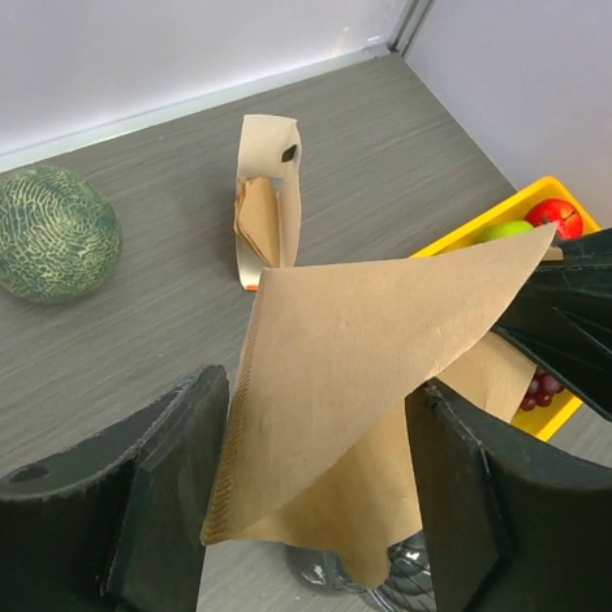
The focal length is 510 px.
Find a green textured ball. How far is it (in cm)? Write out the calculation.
Pixel: (48, 237)
Opposite edges: (0, 283), (94, 189)
Size in the image = √((94 - 0)² + (283 - 189)²) = 133 px
Actual size ≈ 11.3 cm
Distance = focal length × actual size / size in the image = 510 × 11.3 / 133 = 43.3 cm
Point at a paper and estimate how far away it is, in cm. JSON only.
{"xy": [268, 205], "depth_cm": 56.3}
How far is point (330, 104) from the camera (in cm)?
73.8
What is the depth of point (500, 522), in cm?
7.2
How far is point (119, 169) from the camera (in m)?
0.59
